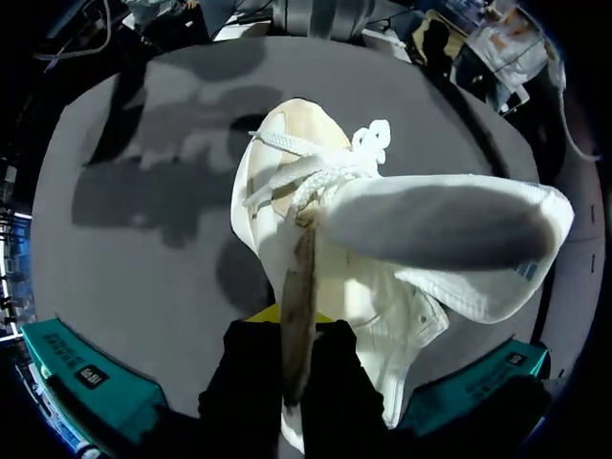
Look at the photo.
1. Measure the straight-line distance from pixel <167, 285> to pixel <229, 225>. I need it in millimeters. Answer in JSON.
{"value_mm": 110}
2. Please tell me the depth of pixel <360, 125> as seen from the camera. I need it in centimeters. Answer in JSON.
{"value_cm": 23.5}
